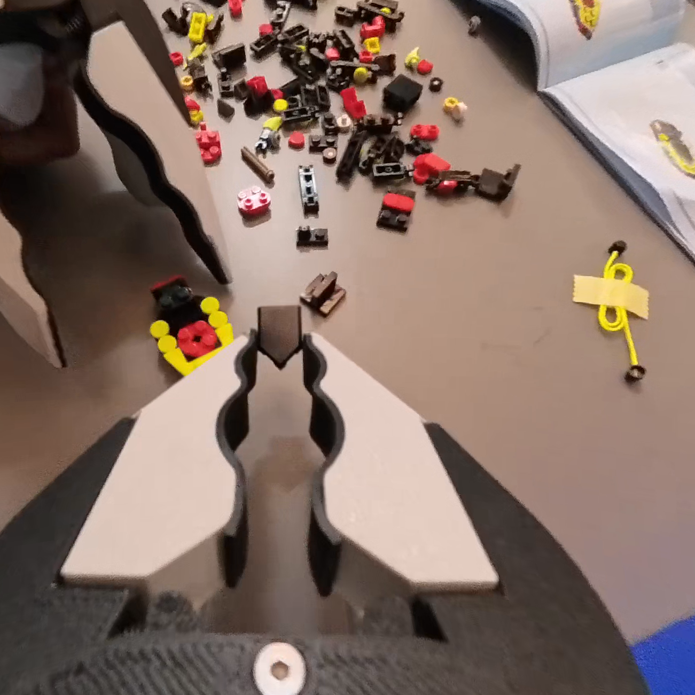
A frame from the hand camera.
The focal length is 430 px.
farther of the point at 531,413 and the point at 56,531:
The point at 531,413
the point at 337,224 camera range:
8.9 in
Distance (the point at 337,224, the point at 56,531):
7.6 in
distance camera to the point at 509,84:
11.3 in
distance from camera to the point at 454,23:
12.0 in
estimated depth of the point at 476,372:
8.0 in
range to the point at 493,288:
8.8 in
